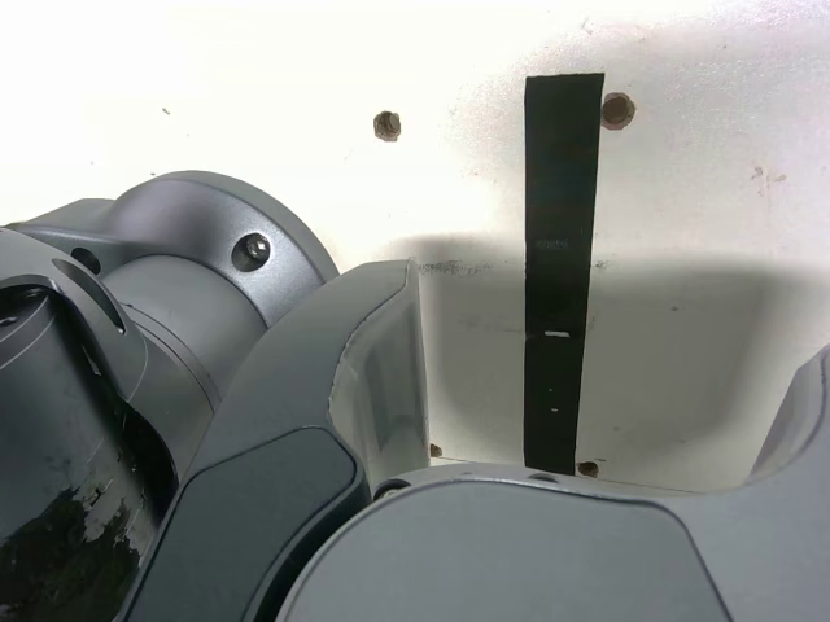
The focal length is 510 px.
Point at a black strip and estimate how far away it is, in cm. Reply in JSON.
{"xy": [563, 104], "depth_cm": 13.6}
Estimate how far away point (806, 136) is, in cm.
12.5
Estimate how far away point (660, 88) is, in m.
0.128
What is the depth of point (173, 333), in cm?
14.5
